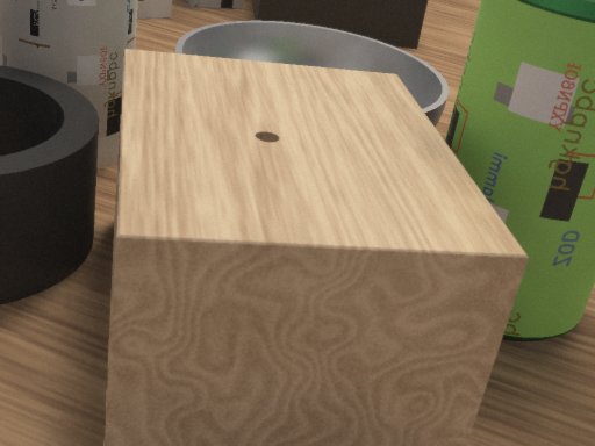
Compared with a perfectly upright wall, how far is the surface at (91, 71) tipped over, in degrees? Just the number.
0

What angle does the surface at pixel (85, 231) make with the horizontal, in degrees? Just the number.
90

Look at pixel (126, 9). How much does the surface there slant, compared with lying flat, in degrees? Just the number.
90

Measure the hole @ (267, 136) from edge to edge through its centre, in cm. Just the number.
0.7

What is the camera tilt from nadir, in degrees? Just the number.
61

